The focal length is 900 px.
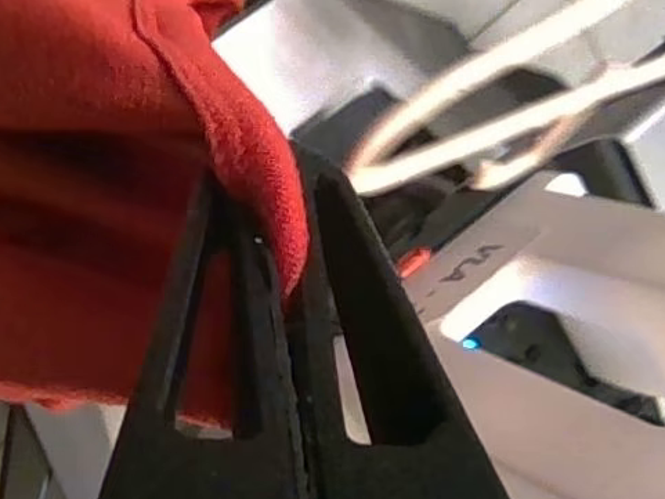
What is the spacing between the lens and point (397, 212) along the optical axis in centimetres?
56.0

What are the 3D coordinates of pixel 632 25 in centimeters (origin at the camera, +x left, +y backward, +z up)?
(-35.9, -115.8, 27.5)

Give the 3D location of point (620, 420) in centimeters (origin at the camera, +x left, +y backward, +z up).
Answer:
(-9.8, -33.6, -5.9)

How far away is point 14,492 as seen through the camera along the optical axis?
652 mm

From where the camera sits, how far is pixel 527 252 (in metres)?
0.464

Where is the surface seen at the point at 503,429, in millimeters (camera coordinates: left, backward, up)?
(-63, -358, -67)

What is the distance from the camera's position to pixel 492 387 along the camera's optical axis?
1.250 feet

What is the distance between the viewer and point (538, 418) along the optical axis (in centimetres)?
35.6

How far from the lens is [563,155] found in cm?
53.0

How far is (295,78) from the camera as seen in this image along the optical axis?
662 millimetres

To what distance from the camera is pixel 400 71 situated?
2.307 feet

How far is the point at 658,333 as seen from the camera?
1.333 ft
